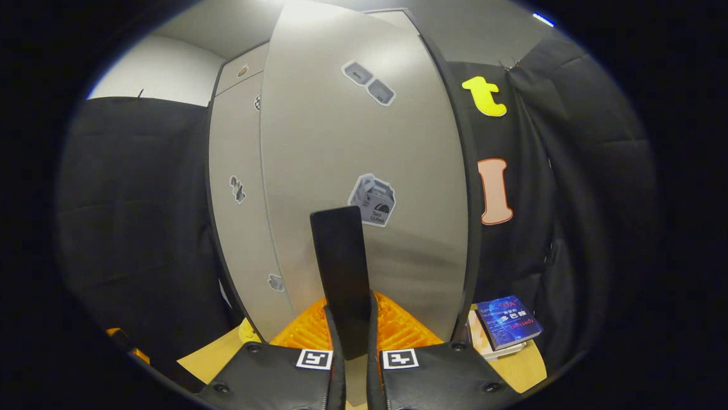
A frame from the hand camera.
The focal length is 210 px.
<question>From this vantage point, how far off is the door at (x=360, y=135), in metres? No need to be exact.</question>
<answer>~0.14 metres</answer>
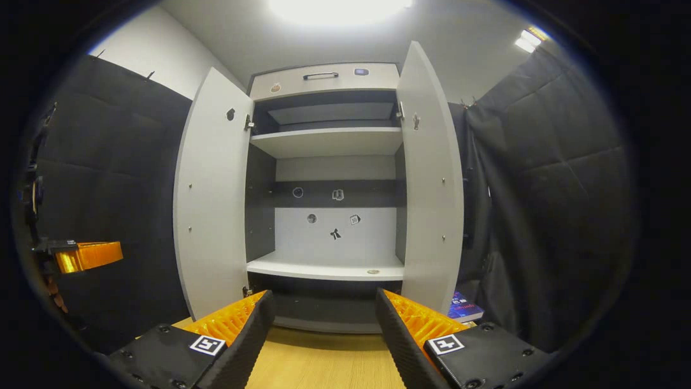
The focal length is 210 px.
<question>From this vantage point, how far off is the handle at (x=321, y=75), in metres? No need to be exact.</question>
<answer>~0.47 metres</answer>
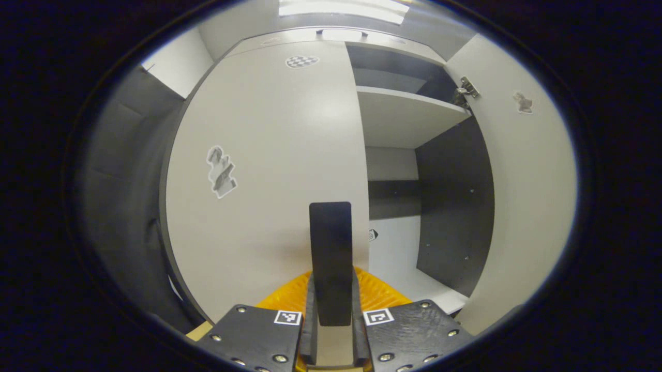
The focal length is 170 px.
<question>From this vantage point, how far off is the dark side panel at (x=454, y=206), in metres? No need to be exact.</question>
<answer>~0.31 metres</answer>
